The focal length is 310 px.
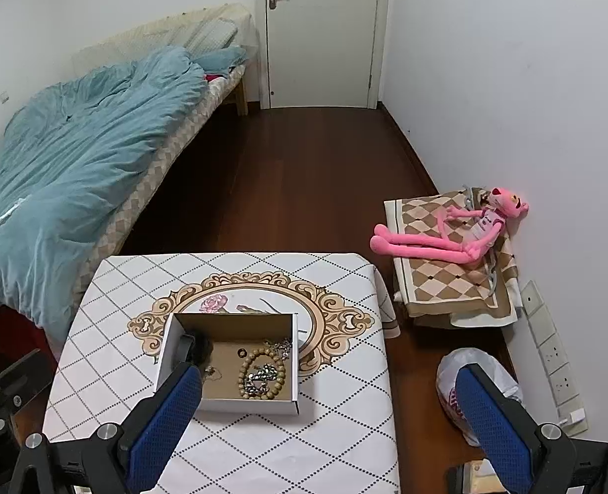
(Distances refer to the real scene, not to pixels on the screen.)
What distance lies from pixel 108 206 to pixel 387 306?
0.684 meters

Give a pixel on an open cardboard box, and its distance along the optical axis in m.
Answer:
(226,405), 0.329 m

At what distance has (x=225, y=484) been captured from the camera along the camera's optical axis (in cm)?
29.0

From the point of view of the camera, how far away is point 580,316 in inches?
18.34

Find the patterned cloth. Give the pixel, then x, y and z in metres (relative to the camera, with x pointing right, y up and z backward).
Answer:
[281,477], at (-0.034, -0.282, -0.299)

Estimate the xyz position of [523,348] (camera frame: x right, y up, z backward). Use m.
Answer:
(0.632, -0.279, -0.682)

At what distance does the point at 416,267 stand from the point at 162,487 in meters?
0.804

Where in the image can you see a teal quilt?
(48,180)

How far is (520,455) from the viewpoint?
0.170 feet

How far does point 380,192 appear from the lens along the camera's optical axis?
4.864 ft

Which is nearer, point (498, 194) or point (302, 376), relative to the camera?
point (302, 376)

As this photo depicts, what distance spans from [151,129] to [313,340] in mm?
810

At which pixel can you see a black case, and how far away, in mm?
(192, 346), 385 mm

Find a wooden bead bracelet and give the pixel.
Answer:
(247,373)

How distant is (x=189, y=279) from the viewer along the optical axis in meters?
0.529

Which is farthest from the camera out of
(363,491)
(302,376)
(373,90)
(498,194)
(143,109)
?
(373,90)

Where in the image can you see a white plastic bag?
(449, 389)

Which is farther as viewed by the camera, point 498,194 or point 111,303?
point 498,194

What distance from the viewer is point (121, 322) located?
464 millimetres

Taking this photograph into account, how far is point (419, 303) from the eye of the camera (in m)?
0.752

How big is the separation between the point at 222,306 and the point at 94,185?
45.3 cm

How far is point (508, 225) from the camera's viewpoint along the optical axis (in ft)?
2.589

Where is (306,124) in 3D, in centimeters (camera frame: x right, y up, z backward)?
(1.0, 88.2, -207.8)
